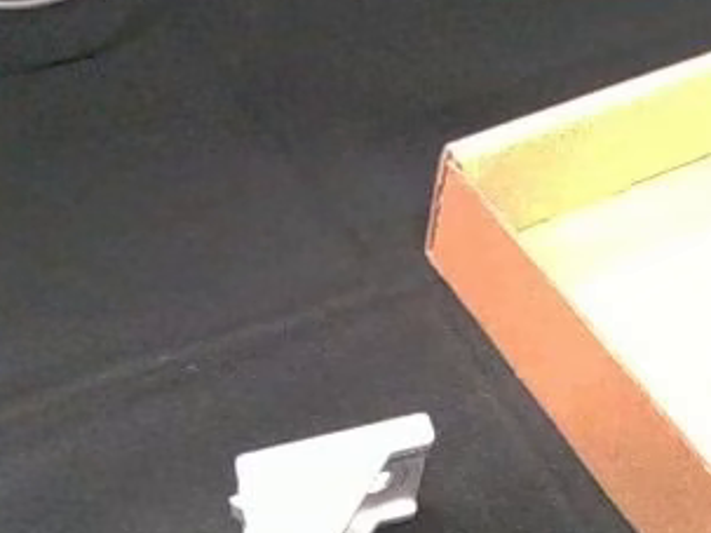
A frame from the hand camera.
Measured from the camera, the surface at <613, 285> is 26.0 centimeters away.
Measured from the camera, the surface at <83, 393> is 22.4 centimeters away.
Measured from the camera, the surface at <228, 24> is 32.1 centimeters away.
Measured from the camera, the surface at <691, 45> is 33.6 centimeters away.
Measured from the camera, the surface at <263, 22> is 32.3 centimeters away.
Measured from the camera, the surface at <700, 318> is 25.6 centimeters away.
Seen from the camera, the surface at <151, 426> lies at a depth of 22.0 centimeters.
